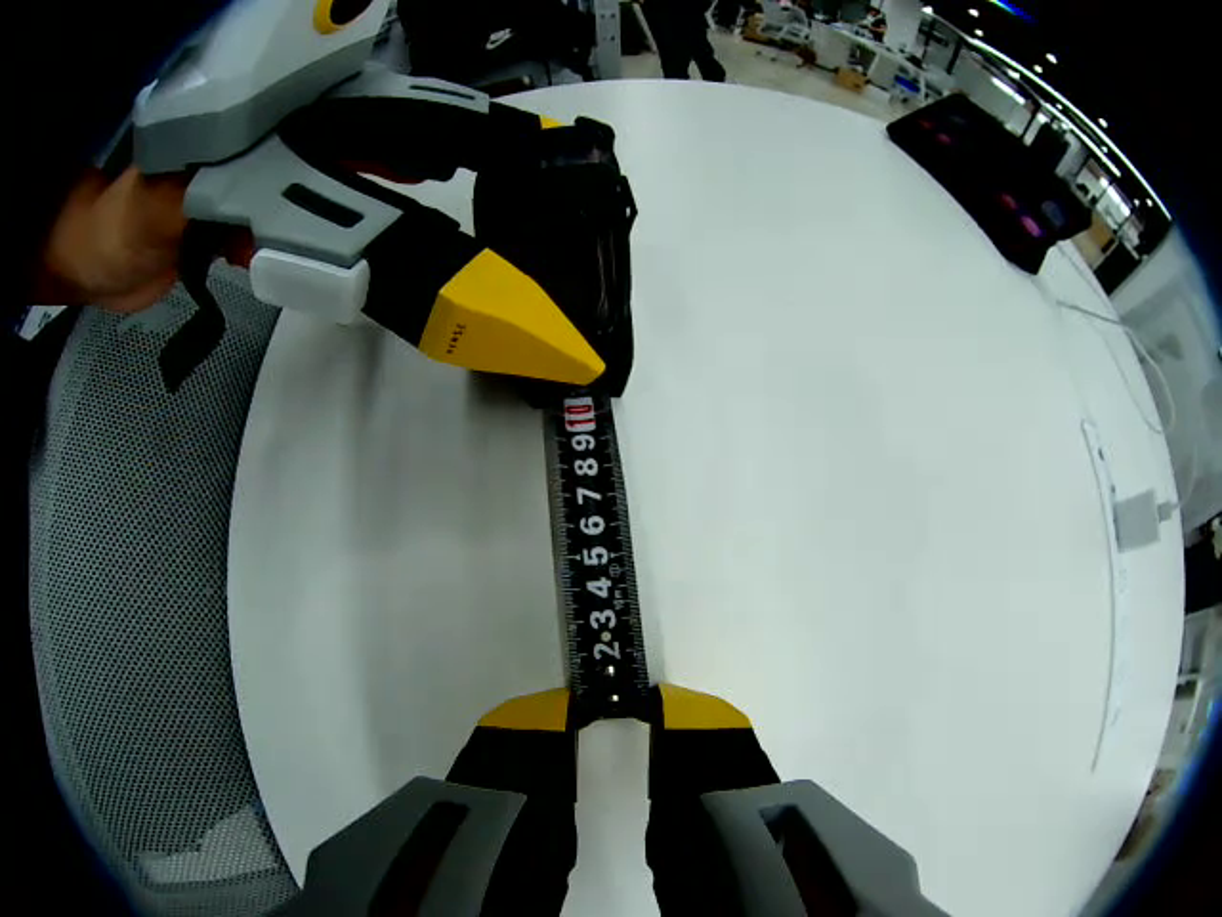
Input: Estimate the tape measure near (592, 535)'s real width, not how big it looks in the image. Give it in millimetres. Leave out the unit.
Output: 22
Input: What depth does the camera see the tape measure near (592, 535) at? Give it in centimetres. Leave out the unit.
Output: 12.1
